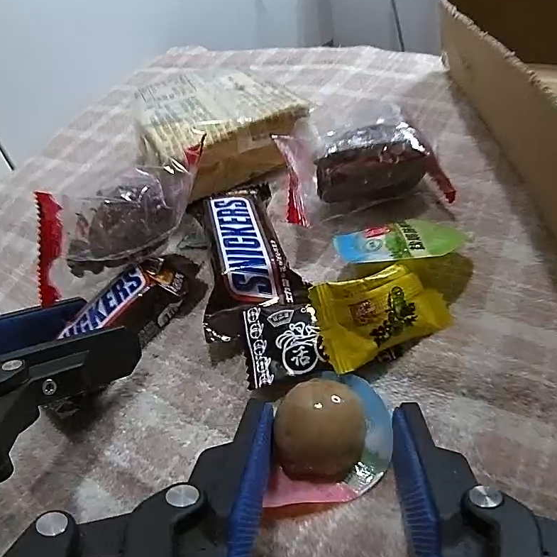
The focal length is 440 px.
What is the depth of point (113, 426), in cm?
13.6
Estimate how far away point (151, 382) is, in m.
0.146
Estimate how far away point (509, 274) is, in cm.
15.5
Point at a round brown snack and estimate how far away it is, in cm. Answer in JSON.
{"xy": [318, 426], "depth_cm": 11.3}
